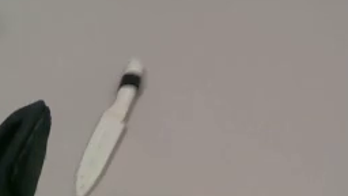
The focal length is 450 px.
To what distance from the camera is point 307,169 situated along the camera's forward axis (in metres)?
0.409

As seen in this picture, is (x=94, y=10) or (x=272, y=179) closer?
(x=272, y=179)

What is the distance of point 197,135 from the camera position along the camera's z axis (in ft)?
1.436

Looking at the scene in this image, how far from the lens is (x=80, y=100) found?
471mm

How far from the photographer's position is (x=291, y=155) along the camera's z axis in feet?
1.376

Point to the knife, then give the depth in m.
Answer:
(109,132), 0.437 m

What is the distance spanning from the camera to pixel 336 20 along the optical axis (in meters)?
0.561

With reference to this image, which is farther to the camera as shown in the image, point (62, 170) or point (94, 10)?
point (94, 10)

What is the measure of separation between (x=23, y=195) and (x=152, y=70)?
40.1 centimetres

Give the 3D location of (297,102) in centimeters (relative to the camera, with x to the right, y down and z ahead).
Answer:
(12.9, 0.5, 46.5)

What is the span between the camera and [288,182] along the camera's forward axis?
40.0cm

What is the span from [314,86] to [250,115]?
8.5 centimetres

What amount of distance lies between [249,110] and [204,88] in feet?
0.184

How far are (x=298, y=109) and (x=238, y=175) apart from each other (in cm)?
10.5

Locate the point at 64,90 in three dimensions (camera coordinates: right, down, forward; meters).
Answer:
(-0.117, -0.007, 0.481)

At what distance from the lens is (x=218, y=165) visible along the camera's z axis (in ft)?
1.356

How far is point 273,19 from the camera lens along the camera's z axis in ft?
1.850
